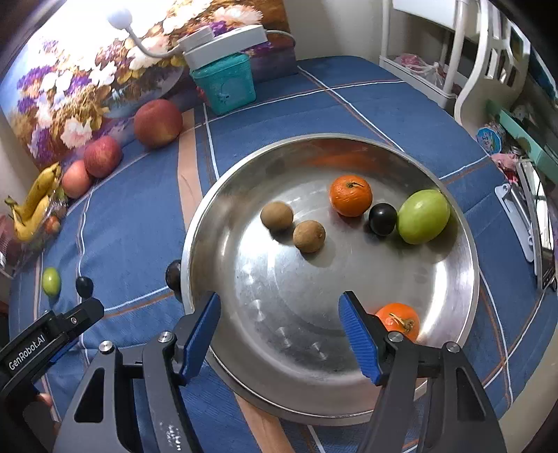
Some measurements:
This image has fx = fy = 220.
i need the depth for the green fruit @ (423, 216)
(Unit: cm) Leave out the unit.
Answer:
13.4
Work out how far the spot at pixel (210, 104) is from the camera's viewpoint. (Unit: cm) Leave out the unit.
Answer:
26.5
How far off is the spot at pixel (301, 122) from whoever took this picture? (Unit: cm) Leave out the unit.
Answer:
23.9
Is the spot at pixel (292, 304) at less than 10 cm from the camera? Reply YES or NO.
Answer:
NO
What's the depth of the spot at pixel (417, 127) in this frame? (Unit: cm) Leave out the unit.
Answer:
22.1
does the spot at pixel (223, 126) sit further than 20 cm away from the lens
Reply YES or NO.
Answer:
YES
